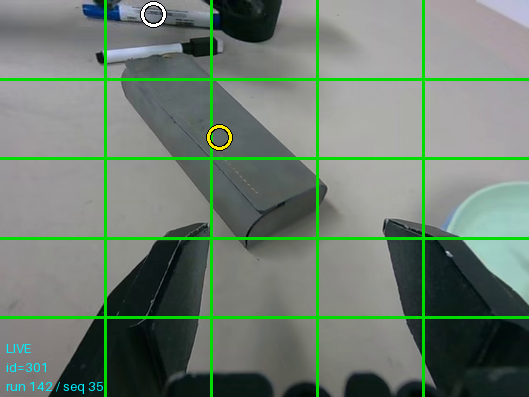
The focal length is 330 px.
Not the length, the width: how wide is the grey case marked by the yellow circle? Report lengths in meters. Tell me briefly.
0.051 m

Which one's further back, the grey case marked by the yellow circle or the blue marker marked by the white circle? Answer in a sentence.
The blue marker sits farther back.

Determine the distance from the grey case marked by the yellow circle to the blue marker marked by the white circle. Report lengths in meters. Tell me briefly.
Roughly 0.187 m.

